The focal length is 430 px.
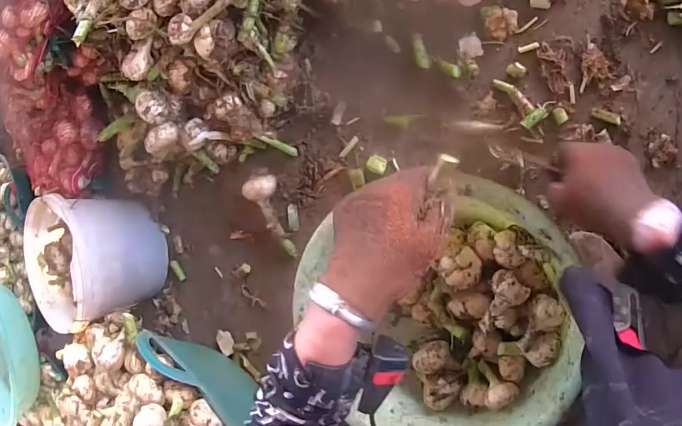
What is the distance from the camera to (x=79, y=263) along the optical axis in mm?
600

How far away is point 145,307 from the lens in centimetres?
86.4

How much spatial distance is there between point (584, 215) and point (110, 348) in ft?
2.201

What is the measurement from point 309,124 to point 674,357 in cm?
63.3

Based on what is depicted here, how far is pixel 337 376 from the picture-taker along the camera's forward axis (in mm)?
308

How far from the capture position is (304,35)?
2.028 feet

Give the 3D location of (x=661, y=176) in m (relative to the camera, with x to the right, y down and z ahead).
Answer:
(0.394, -0.042, 0.417)

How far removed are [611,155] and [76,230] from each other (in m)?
0.754

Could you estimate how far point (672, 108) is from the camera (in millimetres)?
401

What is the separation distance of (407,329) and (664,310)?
1.159 feet

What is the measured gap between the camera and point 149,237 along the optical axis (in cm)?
78.1

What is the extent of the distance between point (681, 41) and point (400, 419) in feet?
2.067

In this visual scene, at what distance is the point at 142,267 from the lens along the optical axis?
765mm

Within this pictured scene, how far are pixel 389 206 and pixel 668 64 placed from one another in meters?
0.425

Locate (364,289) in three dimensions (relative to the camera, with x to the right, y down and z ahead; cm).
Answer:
(1.6, 5.4, 29.8)

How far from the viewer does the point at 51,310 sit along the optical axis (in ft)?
2.204

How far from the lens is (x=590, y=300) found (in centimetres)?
27.9

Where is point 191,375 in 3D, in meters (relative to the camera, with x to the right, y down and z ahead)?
(-0.228, 0.238, 0.569)
